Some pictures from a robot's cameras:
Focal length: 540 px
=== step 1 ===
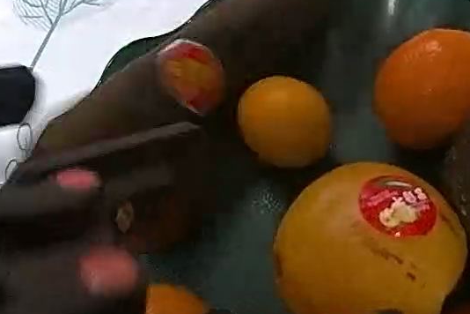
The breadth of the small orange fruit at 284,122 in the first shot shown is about 3 cm.
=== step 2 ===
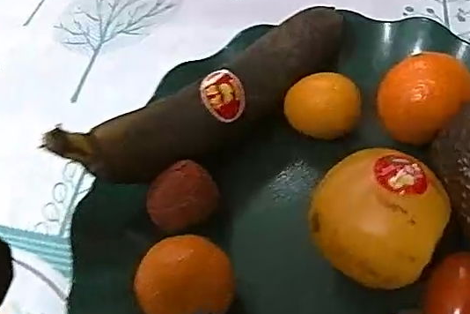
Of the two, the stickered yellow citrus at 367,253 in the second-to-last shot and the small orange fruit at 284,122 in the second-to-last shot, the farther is the small orange fruit.
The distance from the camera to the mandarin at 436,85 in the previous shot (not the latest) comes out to 16 cm.
